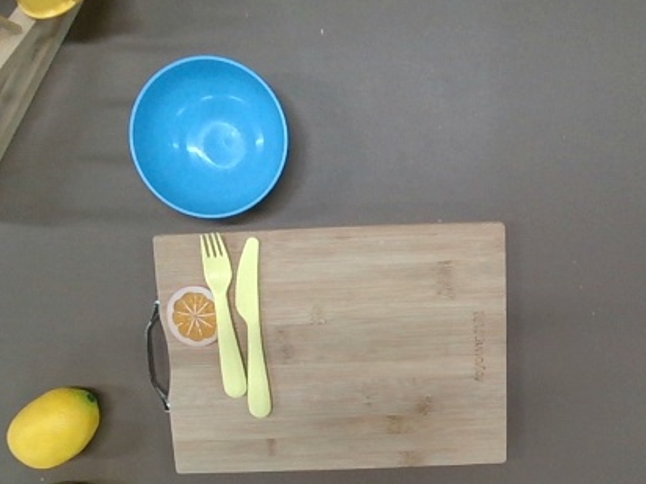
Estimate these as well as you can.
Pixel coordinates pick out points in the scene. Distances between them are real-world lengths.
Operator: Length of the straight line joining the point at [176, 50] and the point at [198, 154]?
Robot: Around 9.8 centimeters.
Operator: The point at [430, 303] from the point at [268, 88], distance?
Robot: Around 23.9 centimeters.
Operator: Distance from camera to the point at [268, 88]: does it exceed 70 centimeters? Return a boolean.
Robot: False
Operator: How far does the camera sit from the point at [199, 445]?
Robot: Around 60.0 centimeters.
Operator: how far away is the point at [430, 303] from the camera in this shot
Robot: Around 56.5 centimeters.
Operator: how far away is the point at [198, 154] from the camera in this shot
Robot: Around 57.5 centimeters.
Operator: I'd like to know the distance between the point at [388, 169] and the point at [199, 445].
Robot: Around 32.6 centimeters.
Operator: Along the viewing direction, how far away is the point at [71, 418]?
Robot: Around 57.6 centimeters.
